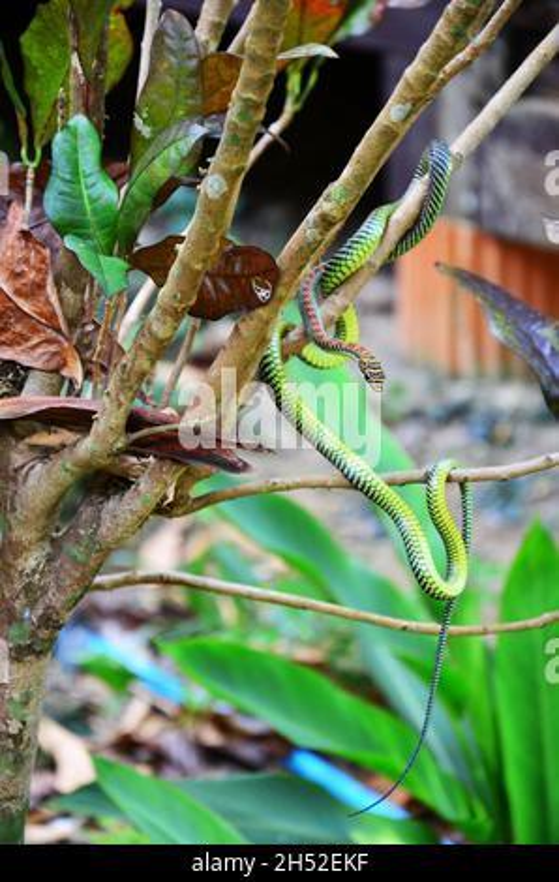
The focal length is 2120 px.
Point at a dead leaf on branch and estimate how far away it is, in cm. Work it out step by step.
Position in the image: (222, 280)
Edges: (132, 259), (274, 288)
Size in pixels = sqrt((274 - 132)^2 + (288 - 259)^2) = 145 px
Physical size ≈ 8.0 cm
Depth = focal length * physical size / size in pixels = 2120 * 8.0 / 145 = 117.0 cm
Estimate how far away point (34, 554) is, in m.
1.24
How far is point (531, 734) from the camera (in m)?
1.73
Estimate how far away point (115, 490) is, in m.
1.23
